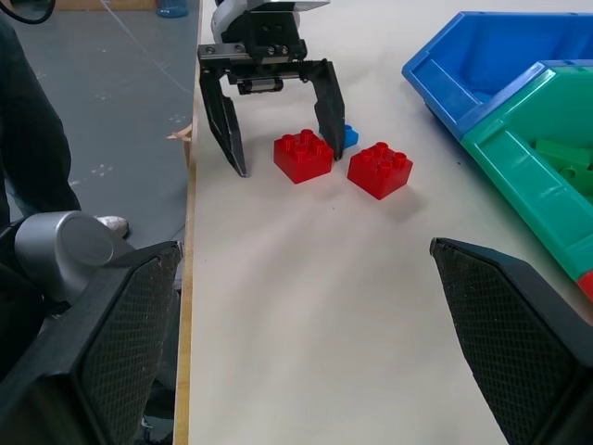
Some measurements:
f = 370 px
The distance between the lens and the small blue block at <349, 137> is 279 mm.
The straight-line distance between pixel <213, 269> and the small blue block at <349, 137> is 148 mm.
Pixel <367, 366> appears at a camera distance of 164 mm.
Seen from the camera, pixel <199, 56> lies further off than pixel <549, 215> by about 44 mm.
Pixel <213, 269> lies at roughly 200 mm from the camera.
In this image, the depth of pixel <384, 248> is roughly 215 mm.
